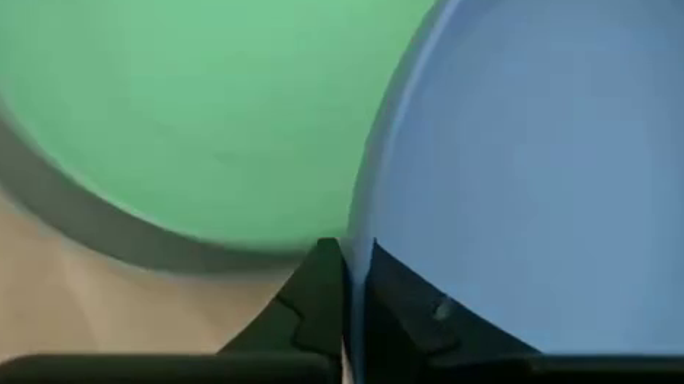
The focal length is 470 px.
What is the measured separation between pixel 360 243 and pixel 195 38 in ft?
0.54

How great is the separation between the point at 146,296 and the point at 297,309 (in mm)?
155

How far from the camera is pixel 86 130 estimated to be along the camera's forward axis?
0.612ft

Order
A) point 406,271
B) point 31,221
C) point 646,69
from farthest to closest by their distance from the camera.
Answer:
point 31,221
point 646,69
point 406,271

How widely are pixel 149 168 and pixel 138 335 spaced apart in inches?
2.86

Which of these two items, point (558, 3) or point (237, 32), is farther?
point (237, 32)

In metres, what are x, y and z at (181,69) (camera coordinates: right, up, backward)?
(-0.074, 0.057, -0.209)

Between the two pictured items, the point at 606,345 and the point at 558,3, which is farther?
the point at 606,345

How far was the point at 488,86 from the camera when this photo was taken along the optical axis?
124 mm

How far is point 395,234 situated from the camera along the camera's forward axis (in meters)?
0.11

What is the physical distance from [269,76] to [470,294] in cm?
14.3

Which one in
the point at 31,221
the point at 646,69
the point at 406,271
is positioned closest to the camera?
the point at 406,271

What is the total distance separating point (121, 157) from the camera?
190 millimetres

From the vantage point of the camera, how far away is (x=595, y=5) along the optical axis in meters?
0.14

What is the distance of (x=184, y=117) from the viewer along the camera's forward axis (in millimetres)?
206

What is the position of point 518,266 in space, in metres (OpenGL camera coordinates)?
(0.049, -0.021, -0.138)

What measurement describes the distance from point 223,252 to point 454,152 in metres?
0.13

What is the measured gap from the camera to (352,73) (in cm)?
23.3

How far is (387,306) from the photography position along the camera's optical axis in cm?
7.4

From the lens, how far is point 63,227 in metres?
0.19

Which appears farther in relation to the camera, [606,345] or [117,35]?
[117,35]

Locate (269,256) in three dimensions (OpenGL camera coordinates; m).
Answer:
(-0.035, -0.031, -0.223)

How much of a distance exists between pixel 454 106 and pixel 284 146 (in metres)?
0.11
